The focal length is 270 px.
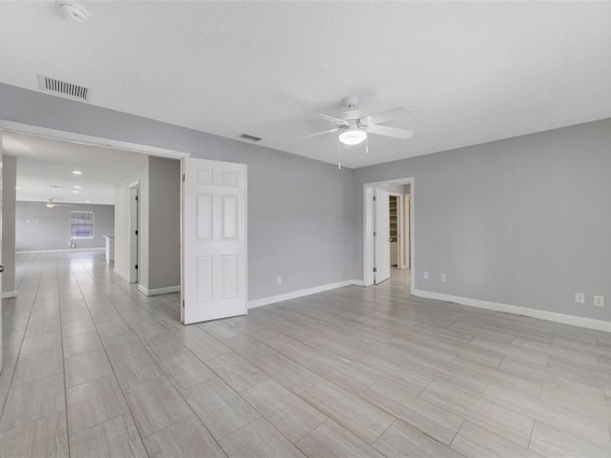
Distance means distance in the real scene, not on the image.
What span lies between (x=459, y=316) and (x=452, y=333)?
0.74 m

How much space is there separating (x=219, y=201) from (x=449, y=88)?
290cm

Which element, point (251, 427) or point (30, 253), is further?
point (30, 253)

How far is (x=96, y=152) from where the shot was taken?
186 inches

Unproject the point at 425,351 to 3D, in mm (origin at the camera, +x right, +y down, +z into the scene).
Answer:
(1198, 1216, 2689)

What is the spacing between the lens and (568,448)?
4.82 feet

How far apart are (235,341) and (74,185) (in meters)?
8.56

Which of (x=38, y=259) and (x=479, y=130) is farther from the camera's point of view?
(x=38, y=259)

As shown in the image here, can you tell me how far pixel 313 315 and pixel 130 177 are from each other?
5471 millimetres

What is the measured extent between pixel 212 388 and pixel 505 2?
10.4ft

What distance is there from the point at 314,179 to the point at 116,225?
6.09 metres

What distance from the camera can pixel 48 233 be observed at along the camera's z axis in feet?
44.0

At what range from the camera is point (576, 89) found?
8.10 ft

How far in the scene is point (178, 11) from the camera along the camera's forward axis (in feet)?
5.37

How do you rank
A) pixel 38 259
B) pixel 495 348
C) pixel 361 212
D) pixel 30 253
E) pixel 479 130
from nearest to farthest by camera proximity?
pixel 495 348 < pixel 479 130 < pixel 361 212 < pixel 38 259 < pixel 30 253

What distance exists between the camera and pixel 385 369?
235cm

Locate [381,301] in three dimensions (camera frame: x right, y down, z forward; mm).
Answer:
(1267, 1207, 4502)

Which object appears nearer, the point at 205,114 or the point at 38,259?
the point at 205,114

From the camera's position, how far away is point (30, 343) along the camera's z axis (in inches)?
116

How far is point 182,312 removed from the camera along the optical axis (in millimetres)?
3510

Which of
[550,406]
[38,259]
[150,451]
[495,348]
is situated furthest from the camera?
[38,259]

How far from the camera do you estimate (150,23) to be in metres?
1.73

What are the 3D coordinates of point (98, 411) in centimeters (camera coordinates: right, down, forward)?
(-139, 123, 185)
